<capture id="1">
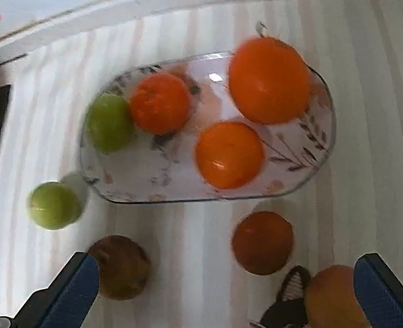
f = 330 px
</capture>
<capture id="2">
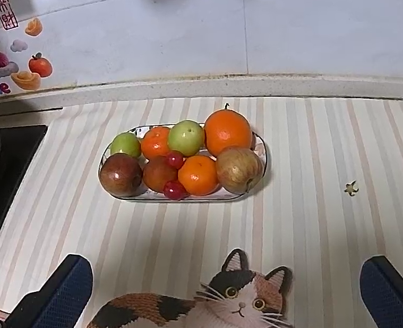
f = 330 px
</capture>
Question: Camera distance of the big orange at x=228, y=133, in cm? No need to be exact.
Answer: 49

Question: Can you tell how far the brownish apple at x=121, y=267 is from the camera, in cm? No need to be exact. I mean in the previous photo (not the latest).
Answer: 29

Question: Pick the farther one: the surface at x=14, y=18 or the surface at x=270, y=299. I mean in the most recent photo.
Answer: surface at x=14, y=18

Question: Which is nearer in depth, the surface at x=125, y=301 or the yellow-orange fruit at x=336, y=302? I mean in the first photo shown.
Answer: yellow-orange fruit at x=336, y=302

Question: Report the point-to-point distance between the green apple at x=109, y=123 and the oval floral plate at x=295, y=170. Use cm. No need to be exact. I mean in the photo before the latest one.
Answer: 19

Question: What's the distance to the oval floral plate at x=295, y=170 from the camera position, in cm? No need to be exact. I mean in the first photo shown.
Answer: 30

